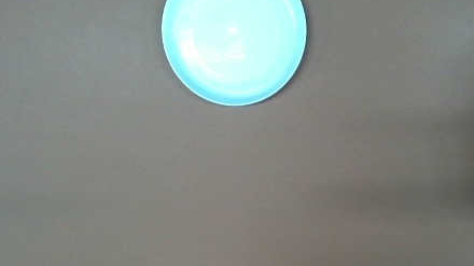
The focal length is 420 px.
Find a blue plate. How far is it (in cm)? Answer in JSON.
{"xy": [234, 24], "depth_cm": 53.9}
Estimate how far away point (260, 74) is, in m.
0.55
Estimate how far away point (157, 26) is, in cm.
54.8
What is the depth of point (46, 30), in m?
0.55
